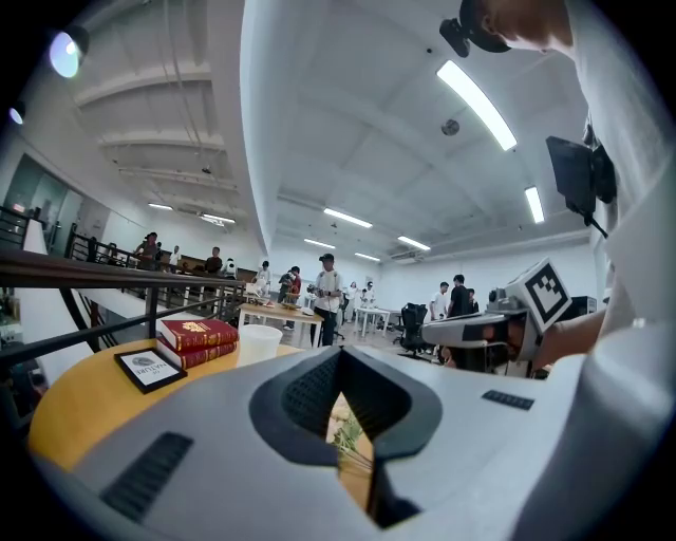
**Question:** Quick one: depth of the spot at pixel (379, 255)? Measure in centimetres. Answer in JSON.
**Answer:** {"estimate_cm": 571}

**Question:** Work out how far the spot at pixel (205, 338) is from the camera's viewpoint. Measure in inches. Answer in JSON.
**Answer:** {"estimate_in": 16}

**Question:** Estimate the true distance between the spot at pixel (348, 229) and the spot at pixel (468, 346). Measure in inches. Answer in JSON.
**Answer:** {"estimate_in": 205}

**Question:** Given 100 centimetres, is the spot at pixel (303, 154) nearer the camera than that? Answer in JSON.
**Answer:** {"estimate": false}

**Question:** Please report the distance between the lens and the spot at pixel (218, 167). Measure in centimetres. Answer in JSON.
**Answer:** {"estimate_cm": 263}

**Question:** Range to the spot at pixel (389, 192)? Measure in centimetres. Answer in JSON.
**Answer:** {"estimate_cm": 331}

